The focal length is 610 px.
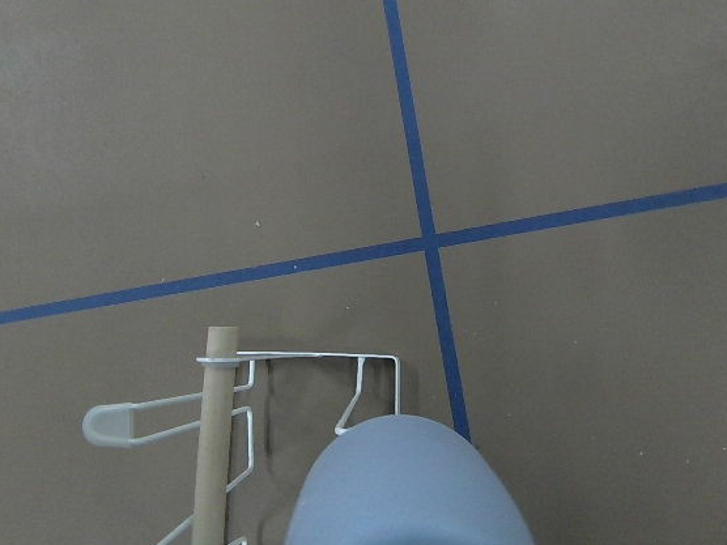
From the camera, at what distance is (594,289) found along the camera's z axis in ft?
1.31

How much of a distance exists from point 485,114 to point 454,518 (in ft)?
1.06

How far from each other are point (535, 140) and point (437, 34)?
105 mm

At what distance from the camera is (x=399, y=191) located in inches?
16.81

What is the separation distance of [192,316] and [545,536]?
0.28 metres

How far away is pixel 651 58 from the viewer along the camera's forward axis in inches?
15.99

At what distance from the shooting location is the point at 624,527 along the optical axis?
0.38 metres

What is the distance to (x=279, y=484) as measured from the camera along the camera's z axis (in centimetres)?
41.7

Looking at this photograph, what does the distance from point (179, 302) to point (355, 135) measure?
17.7cm

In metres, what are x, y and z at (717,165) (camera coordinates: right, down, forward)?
(0.230, -0.070, 0.393)

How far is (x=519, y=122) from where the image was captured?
41.7cm

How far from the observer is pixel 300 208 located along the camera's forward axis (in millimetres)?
438

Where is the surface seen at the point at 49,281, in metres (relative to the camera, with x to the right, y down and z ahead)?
(-0.241, 0.007, 0.467)

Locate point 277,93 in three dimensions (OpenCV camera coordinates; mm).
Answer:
(-63, -133, 450)

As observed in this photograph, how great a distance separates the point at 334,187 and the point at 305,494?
0.28 meters

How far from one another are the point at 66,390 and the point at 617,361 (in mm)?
394

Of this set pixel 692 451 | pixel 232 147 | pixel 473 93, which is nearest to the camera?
pixel 692 451

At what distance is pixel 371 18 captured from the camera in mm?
443

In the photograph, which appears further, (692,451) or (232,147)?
(232,147)

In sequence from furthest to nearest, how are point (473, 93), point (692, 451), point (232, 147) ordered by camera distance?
point (232, 147), point (473, 93), point (692, 451)

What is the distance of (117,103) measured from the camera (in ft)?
1.55

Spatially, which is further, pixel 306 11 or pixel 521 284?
pixel 306 11
